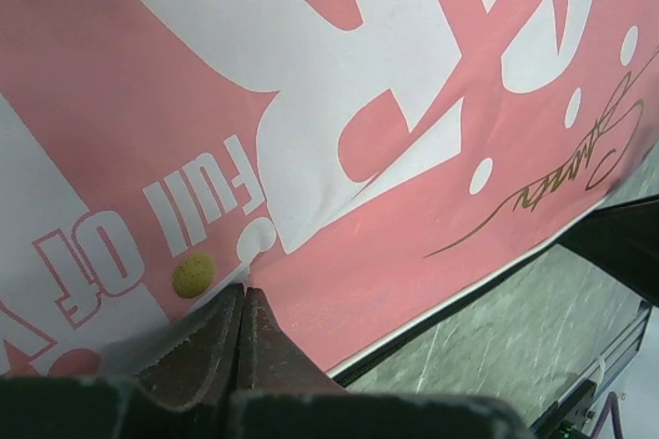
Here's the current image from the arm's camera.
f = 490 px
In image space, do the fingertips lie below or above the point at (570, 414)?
above
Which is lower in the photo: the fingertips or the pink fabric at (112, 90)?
the fingertips
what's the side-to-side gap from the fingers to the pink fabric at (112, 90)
2.7 cm to the left
